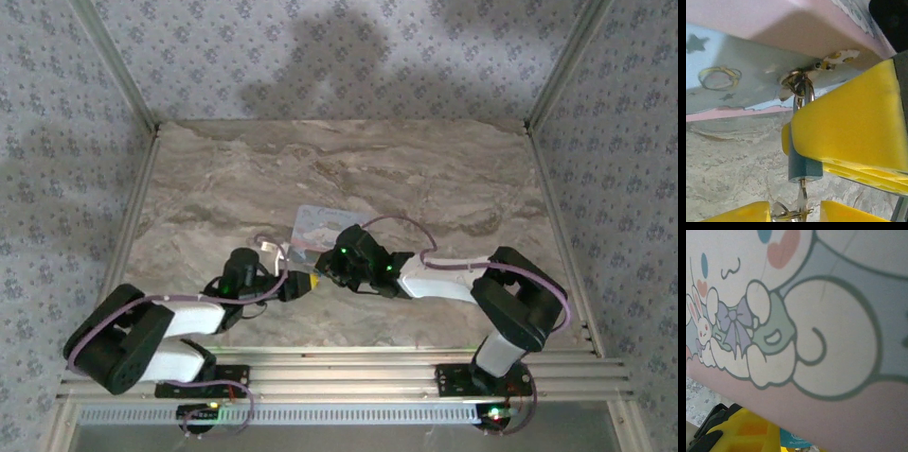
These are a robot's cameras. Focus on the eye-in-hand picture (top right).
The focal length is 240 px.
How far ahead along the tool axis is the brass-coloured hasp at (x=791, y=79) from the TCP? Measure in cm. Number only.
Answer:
2.6
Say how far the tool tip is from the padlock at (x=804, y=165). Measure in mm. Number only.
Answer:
23
